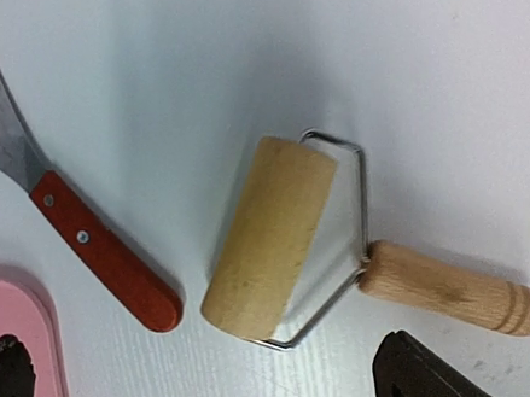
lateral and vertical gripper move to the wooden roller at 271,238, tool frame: right: 27 mm, down: 31 mm
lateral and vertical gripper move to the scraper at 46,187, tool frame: left: 97 mm, down: 35 mm
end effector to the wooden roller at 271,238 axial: 88 mm
